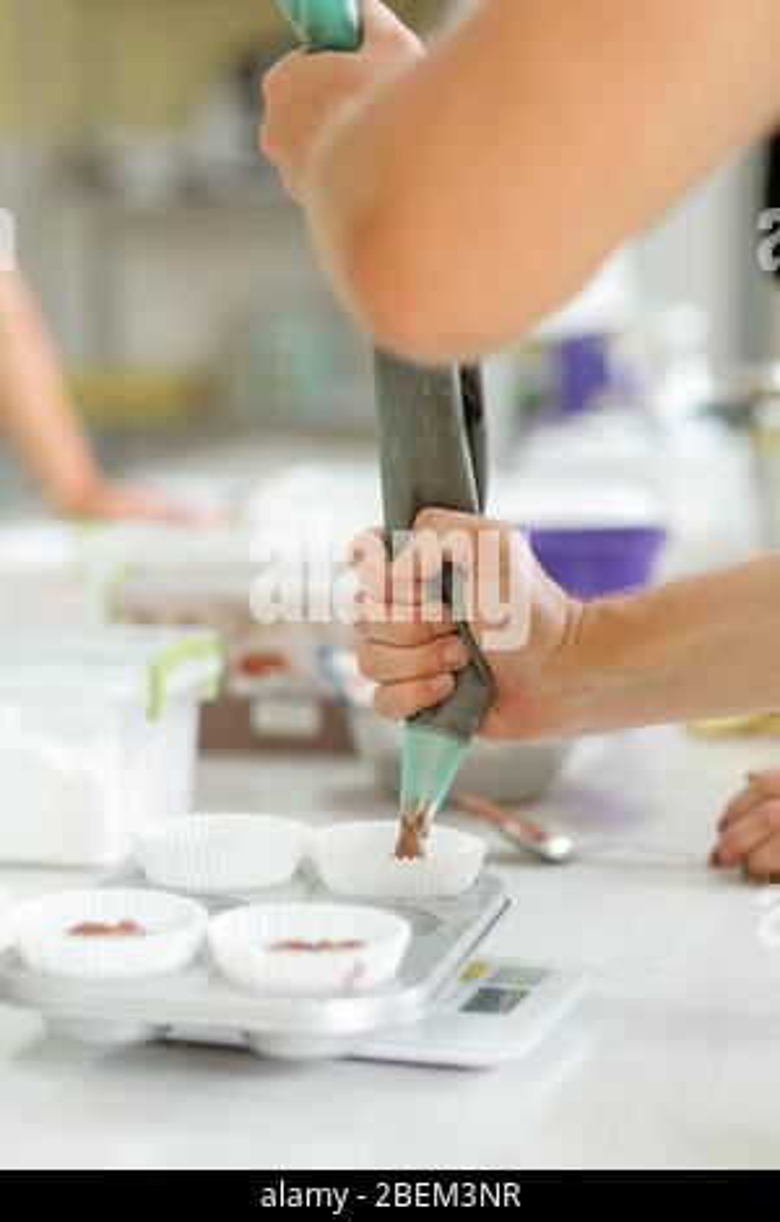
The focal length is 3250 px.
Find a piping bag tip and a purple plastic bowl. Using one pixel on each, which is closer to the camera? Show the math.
Piping bag tip: at (425, 783), depth ≈ 151.6 cm
Purple plastic bowl: at (599, 557), depth ≈ 212.1 cm
Compare the depths: 151.6 < 212.1
Answer: piping bag tip
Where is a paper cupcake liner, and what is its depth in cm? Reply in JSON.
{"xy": [302, 965], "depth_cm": 137.1}
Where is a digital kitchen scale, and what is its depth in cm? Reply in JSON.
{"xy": [487, 1015], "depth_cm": 144.9}
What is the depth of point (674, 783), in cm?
199.7
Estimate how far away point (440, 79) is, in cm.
120.4
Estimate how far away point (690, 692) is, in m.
1.583
